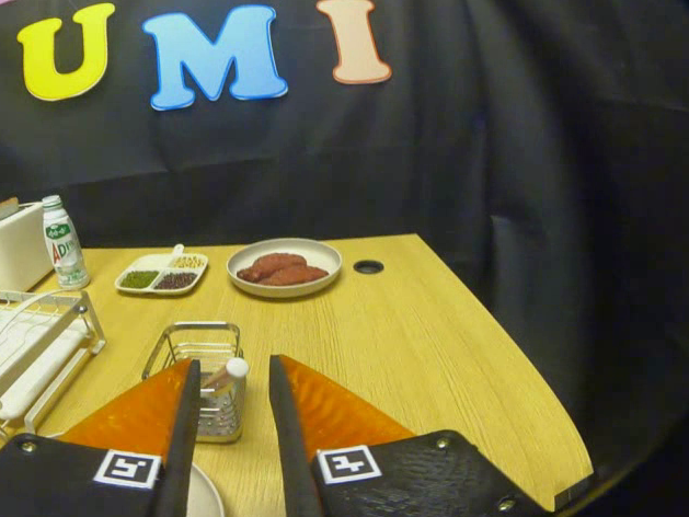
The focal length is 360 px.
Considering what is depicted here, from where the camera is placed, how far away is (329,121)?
0.852m

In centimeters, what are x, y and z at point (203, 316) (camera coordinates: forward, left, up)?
(48.9, 20.0, -10.0)

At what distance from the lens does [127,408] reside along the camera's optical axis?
8.9cm

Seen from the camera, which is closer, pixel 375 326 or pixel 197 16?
pixel 375 326

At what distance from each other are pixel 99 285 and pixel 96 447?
0.621m

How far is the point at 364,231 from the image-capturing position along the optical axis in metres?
0.976

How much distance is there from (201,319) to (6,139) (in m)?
0.828

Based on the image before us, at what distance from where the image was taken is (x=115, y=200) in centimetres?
76.5

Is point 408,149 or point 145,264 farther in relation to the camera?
point 408,149

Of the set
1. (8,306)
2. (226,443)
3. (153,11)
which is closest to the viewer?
(226,443)

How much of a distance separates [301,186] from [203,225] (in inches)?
10.98

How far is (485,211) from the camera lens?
946 mm

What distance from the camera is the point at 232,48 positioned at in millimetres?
709

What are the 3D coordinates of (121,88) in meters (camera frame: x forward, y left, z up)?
(0.659, 0.524, 0.484)

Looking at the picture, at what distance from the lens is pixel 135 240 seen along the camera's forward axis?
820 millimetres

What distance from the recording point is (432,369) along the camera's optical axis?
1.270 feet

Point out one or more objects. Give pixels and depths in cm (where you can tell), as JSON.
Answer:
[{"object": "table", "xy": [401, 340], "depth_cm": 44.6}, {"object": "wire basket", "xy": [218, 417]}]

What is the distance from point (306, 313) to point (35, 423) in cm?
38.5
